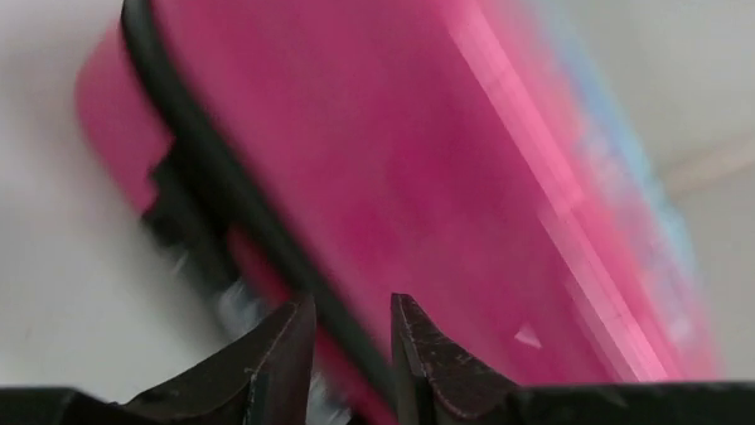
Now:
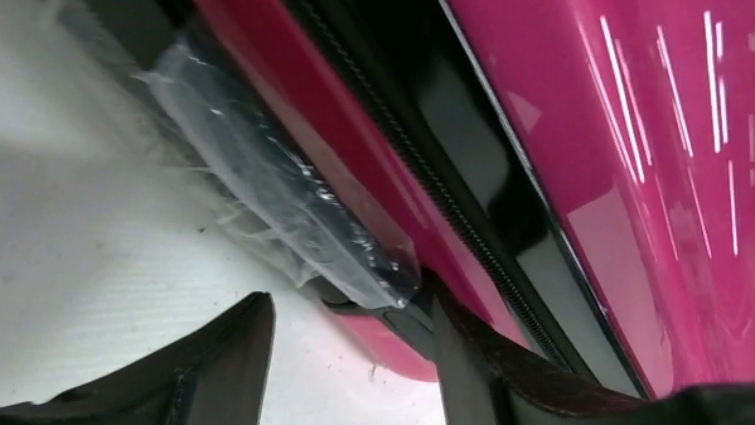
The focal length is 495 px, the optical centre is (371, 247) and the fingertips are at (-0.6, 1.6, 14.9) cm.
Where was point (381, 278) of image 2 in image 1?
[332, 411]
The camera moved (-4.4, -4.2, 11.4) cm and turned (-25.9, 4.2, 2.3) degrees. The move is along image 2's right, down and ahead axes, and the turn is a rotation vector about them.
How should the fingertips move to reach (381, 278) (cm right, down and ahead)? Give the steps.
Same point in image 1: (332, 411)
Lens distortion: small
Without the rotation = (332, 411) rotated by (25.9, -4.2, -2.3) degrees = (299, 184)
Parallax in y = 184 - 278 = -94 px
Pixels from centre = 184 - 247 = -63 px
Depth = (focal length * move down - pixels from centre * move ahead) / parallax = (495 * (-4.2) - (-63) * 11.4) / (-94) = (-2079 - (-718.2)) / (-94) = -1360.8 / (-94) = 14.5 cm
Right of the camera = (x - centre x) * depth / focal length = (381 - 371) * 14.5 / 495 = 0.3 cm
Down from the camera = (y - centre y) * depth / focal length = (278 - 247) * 14.5 / 495 = 0.9 cm
Offset = (right, down, depth) - fingertips = (0.3, 0.9, 14.5) - (-0.6, 1.6, 14.9) = (0.9, -0.7, -0.4) cm
Between the fingers? yes
